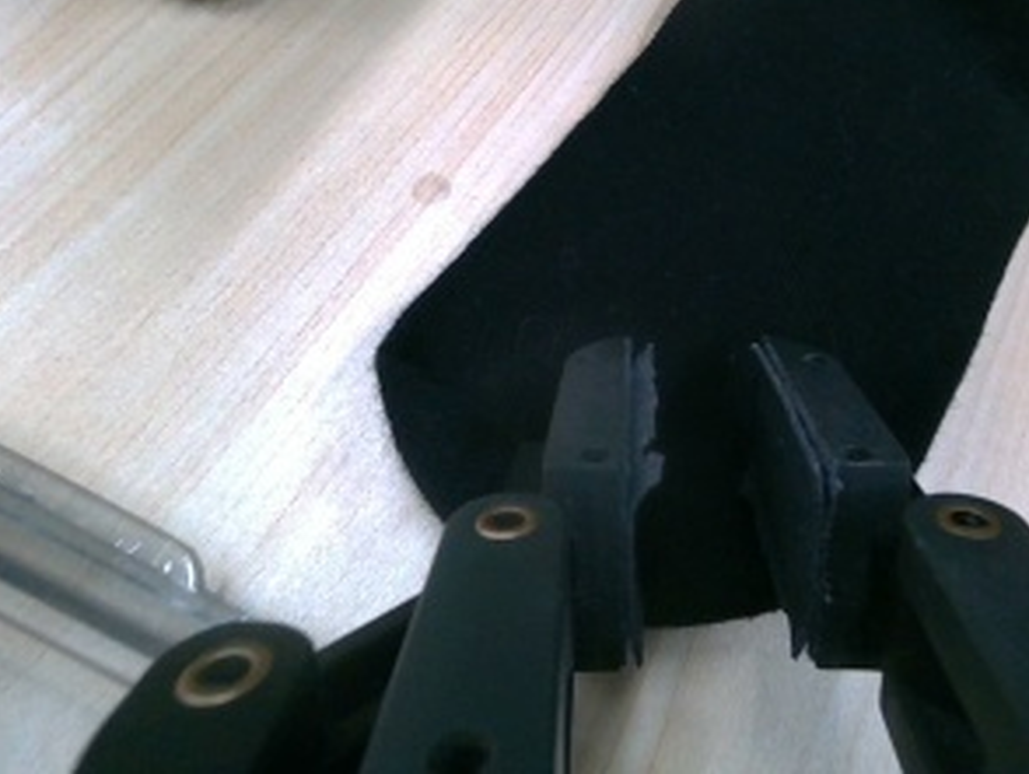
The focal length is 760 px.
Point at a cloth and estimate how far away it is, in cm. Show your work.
Location: (789, 187)
Endpoints: (609, 89), (954, 391)
Apparent size = sqrt((954 - 609)^2 + (391 - 89)^2) = 459 px
Actual size ≈ 7.5 cm
Depth = focal length * actual size / apparent size = 760 * 7.5 / 459 = 12.4 cm
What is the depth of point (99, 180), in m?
0.116
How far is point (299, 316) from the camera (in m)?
0.113
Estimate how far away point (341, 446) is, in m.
0.106
